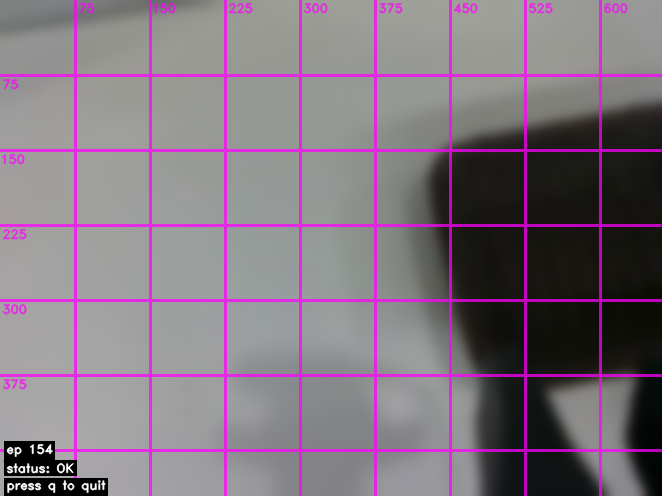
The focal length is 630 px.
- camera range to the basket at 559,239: 559 millimetres
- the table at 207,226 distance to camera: 598 millimetres
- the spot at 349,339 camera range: 572 millimetres
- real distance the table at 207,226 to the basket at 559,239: 320 millimetres
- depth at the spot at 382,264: 587 millimetres
